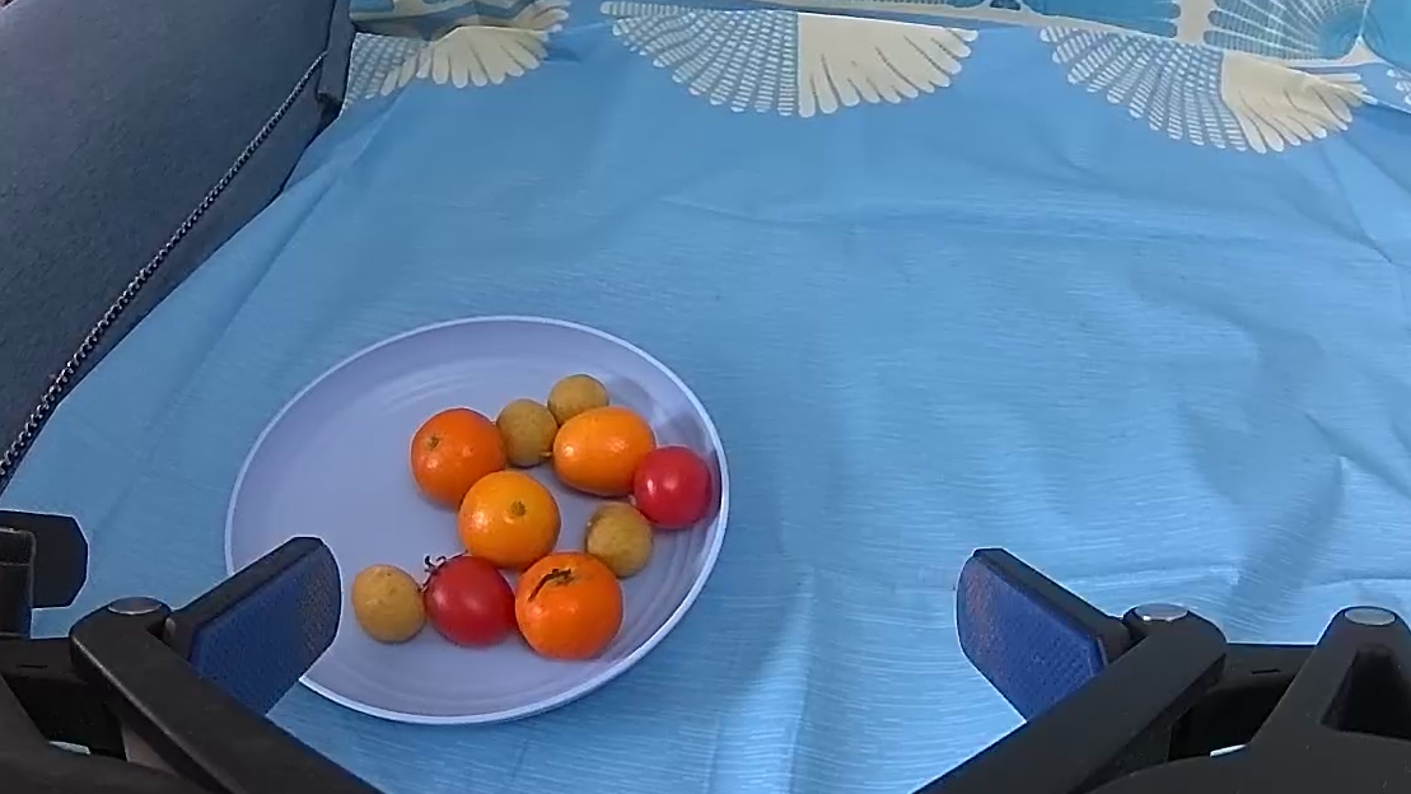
Which side of the image, right or left, is farther from the plate near (331, 471)?
right
Which way should the camera pan to bring the plate near (331, 471) to the middle of the frame: left or right?
left
To blur out the part of the blue cloth near (1265, 390) for privacy, which half of the image can stay sharp, left or right?
left
